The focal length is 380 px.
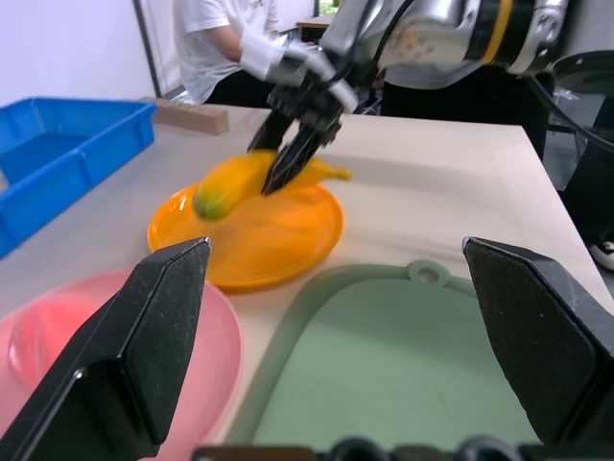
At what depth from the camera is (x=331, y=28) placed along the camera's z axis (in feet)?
1.034

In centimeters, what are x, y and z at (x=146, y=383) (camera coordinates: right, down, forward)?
(-2.7, 2.6, 6.4)

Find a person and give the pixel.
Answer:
[221,49]

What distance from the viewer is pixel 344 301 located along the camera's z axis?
315 millimetres

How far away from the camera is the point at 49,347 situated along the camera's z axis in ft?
0.761

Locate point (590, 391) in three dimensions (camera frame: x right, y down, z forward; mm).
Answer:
(46, 26, 60)

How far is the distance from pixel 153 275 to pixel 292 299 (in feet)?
0.830

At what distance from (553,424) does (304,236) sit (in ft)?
1.069

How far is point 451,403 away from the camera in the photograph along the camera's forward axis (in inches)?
9.40

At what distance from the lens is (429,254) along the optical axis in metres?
0.368

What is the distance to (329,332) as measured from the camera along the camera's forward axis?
289 mm

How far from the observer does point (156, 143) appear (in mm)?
631

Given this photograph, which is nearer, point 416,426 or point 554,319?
point 554,319

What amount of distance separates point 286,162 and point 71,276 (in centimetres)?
23.8

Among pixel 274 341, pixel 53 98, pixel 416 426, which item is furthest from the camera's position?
pixel 53 98

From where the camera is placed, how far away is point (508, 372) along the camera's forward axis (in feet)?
0.273

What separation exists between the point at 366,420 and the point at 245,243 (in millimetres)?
210

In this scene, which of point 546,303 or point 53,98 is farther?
point 53,98
